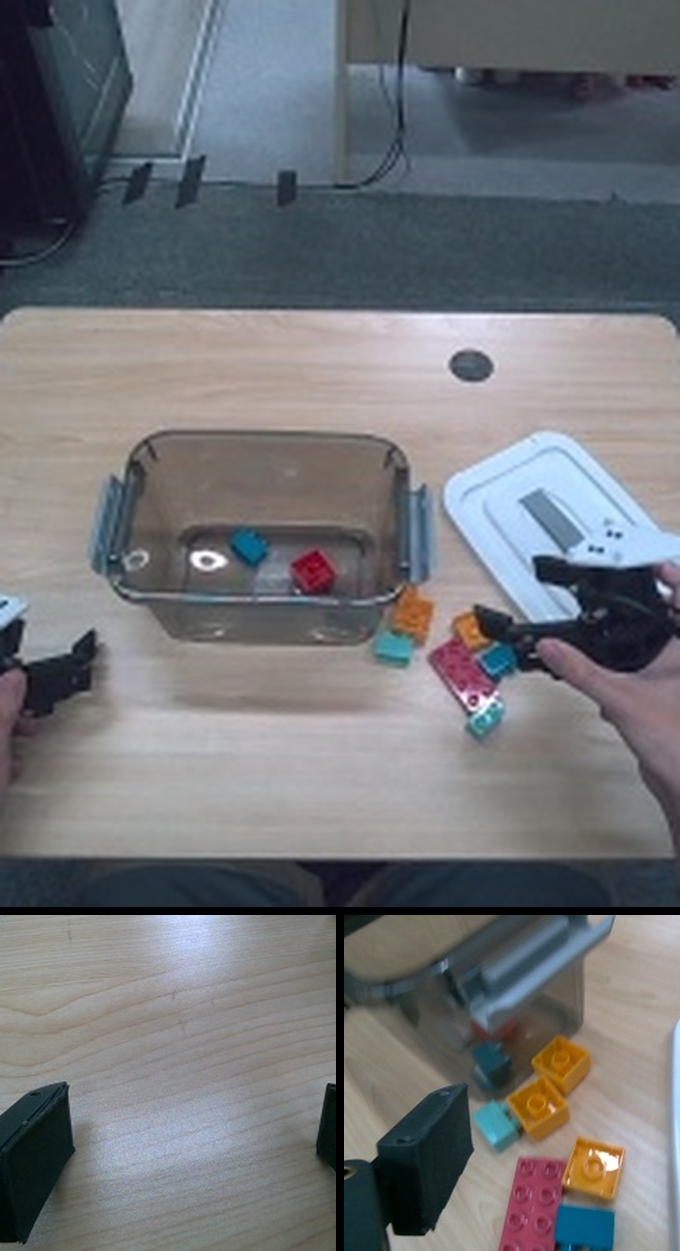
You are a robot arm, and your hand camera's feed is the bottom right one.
<question>Depth of the orange brick seen at <596, 1167> from the viewer? Use a full sentence.</question>
<answer>The camera depth at the orange brick seen at <596, 1167> is 18.7 cm.</answer>
<question>Tell me how wide the orange brick seen at <596, 1167> is. Use a full sentence.</question>
<answer>A gripper closing on the orange brick seen at <596, 1167> needs an opening of about 3.2 cm.</answer>
<question>Tell me the distance from the viewpoint to the pink plate seen at <530, 1202>. Use a full sentence.</question>
<answer>Looking through the camera, the pink plate seen at <530, 1202> is about 18.0 cm away.</answer>
<question>Now find how far the orange brick seen at <596, 1167> is from the pink plate seen at <530, 1202>. Use a full sentence.</question>
<answer>The distance of the pink plate seen at <530, 1202> from the orange brick seen at <596, 1167> is about 4.5 cm.</answer>
